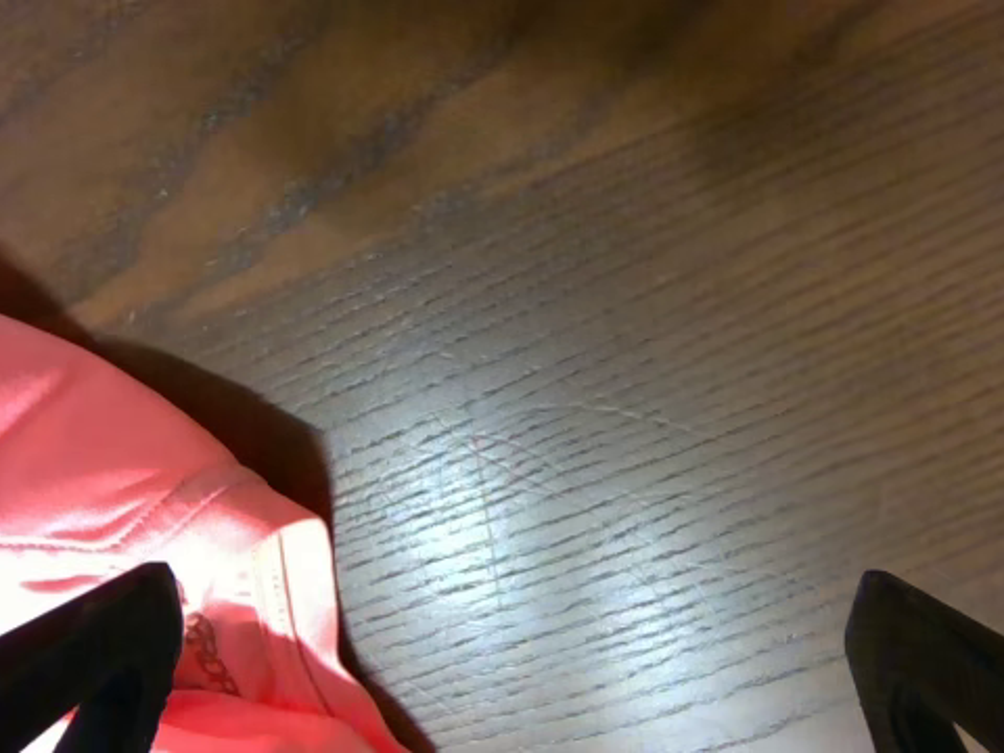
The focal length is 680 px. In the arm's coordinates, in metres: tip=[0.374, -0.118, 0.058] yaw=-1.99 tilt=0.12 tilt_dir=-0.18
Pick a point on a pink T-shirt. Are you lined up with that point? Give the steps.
Pink T-shirt: at (38, 477)
Going straight down, the gripper lands at: (522, 432)
Offset right in the picture ≈ -0.098 m
Offset up in the picture ≈ -0.001 m
Picture right, in the arm's axes = (cos(yaw), sin(yaw)) = (cos(-1.99), sin(-1.99)) = (-0.407, -0.913)
Picture up, in the arm's axes = (-sin(yaw), cos(yaw)) = (0.913, -0.407)
Move = offset right × picture right + offset up × picture up = -0.098 × (-0.407, -0.913) + (-0.001) × (0.913, -0.407) = (0.039, 0.090) m
Goal = tip + move = (0.374, -0.118) + (0.039, 0.090) = (0.413, -0.028) m
Distance to move = √(0.039² + 0.090²) = 0.098 m
Lined up (within 0.02 m)? 0.098 ≥ 0.02, so no
